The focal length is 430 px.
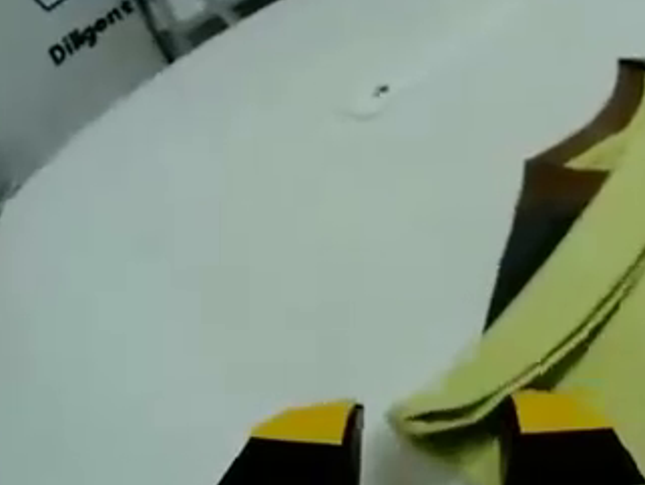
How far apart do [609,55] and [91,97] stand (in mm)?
2378

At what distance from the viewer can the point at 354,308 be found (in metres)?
0.179

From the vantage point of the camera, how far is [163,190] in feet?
1.123

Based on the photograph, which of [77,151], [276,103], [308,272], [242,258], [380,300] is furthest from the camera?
[77,151]

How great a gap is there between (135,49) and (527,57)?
230.0cm

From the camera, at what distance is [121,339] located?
0.764 feet

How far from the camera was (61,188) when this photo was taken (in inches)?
20.28

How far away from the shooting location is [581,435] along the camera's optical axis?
0.073 m

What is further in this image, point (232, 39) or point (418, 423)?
point (232, 39)

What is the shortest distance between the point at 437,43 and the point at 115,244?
1.046 feet

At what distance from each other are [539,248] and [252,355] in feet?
0.427

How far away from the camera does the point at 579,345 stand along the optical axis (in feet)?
0.391

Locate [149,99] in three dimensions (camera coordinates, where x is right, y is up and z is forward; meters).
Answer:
(-0.284, 0.213, 0.612)

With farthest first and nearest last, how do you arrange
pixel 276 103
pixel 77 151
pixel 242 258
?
pixel 77 151 → pixel 276 103 → pixel 242 258

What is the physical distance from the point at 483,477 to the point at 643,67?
24.4 centimetres

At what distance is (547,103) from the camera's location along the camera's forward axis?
21.6 centimetres

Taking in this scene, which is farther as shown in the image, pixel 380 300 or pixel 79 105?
pixel 79 105

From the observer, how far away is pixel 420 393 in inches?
4.99

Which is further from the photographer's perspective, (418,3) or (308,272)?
(418,3)

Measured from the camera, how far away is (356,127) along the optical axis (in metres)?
0.280

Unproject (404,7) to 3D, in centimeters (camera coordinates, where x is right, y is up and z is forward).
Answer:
(8.7, 27.8, 44.5)

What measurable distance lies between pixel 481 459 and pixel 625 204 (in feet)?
0.364

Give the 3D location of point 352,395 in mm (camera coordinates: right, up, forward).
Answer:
(9, -57, 152)
